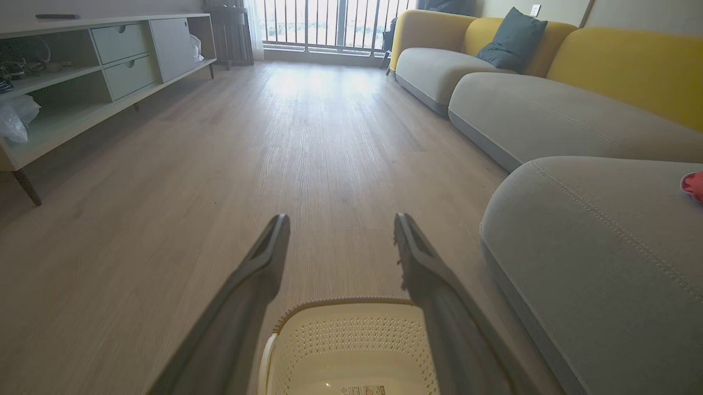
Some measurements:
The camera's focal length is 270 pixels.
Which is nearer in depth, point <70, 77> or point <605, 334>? Point <605, 334>.
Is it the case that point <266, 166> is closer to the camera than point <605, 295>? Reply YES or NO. NO.
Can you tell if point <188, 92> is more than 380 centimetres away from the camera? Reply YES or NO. NO.
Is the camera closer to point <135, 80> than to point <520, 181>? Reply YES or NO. NO.
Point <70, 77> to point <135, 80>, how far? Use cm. 32.8 centimetres.
